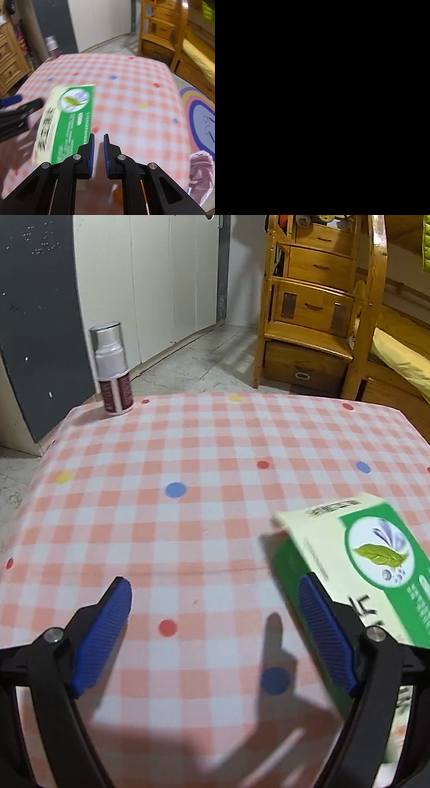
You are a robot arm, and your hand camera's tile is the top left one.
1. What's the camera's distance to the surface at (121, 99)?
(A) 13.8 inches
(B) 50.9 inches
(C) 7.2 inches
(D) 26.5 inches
C
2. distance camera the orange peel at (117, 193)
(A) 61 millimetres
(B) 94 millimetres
B
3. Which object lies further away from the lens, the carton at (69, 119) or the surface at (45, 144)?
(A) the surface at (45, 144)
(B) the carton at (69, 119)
B
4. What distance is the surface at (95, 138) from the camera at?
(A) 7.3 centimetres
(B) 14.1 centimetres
B
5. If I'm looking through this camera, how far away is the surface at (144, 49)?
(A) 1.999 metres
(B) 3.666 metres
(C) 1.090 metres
C
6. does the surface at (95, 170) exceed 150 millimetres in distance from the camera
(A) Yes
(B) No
B
